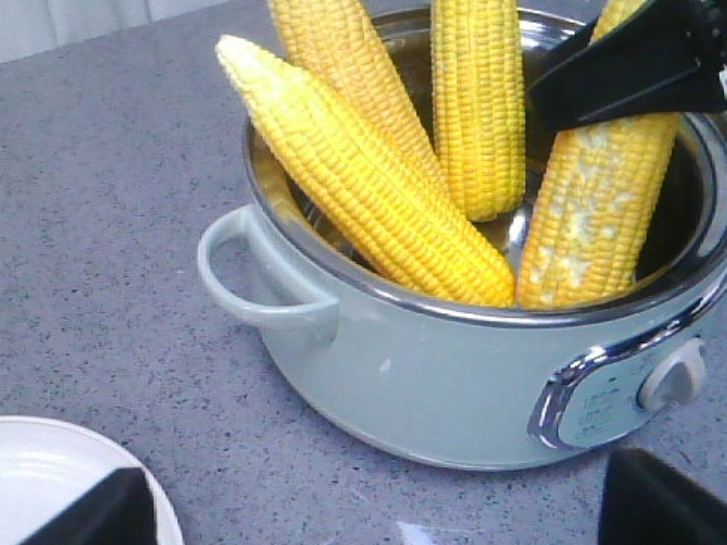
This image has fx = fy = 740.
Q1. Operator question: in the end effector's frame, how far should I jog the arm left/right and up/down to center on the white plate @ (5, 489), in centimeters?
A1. Left by 18.2 cm, down by 14.1 cm

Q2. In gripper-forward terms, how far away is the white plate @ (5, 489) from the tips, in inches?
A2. Approximately 8.4 in

